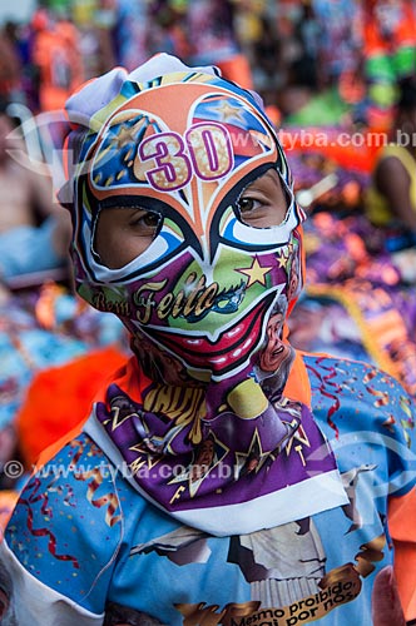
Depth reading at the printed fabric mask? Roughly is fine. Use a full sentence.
The depth of the printed fabric mask is 105 cm.
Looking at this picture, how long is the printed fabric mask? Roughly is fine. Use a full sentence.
Judging from the image, the printed fabric mask is about 38 cm long.
